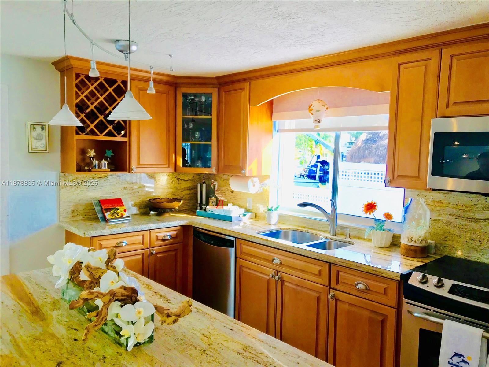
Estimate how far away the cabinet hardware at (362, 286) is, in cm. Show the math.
Edge pixels: (354, 285), (368, 286)
True span ≈ 8.8 cm
Span in pixels = sqrt((368 - 354)^2 + (286 - 285)^2) = 14 px
Focal length ≈ 400 px
Depth = focal length * true span / span in pixels = 400 * 8.8 / 14 = 251.4 cm
